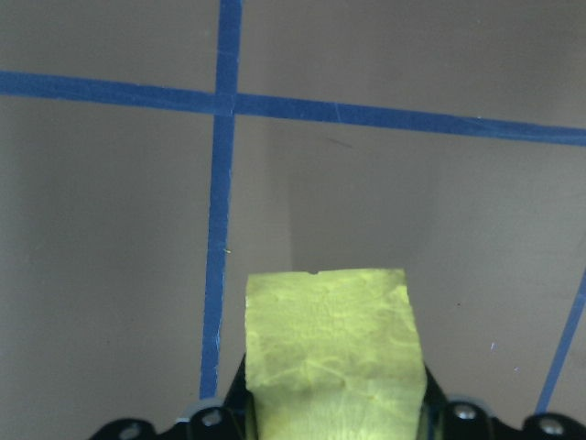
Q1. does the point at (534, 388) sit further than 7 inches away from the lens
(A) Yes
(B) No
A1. (A) Yes

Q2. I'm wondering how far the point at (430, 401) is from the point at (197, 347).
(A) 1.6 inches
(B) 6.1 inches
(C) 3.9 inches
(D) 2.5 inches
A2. (B) 6.1 inches

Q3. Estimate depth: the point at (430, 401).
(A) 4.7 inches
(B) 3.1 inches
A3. (A) 4.7 inches

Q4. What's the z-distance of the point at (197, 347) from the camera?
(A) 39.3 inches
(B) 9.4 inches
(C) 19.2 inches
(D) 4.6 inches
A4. (B) 9.4 inches

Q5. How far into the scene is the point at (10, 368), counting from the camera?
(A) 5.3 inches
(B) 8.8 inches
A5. (B) 8.8 inches

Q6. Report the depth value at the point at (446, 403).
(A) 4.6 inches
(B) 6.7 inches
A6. (A) 4.6 inches

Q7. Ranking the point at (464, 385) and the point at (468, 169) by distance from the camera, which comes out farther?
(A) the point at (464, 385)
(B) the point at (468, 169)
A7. (A) the point at (464, 385)

